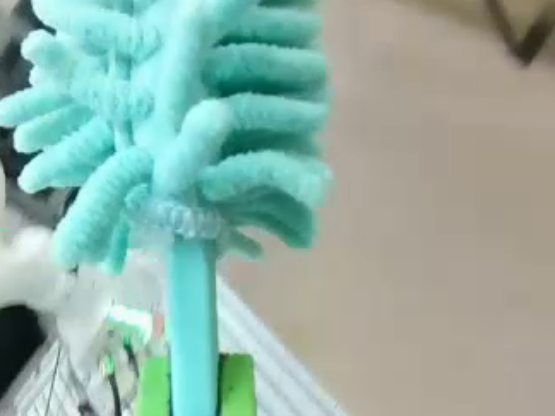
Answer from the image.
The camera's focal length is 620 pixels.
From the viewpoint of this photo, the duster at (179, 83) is 10.8cm away.
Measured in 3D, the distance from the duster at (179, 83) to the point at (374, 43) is 69.0cm.
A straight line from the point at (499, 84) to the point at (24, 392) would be 98.4cm long.
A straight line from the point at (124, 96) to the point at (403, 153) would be 58.7cm long.
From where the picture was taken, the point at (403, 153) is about 67.3cm away.
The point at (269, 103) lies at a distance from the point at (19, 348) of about 243.6cm.
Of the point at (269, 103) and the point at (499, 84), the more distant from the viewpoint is the point at (499, 84).
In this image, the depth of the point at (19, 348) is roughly 225.6cm.
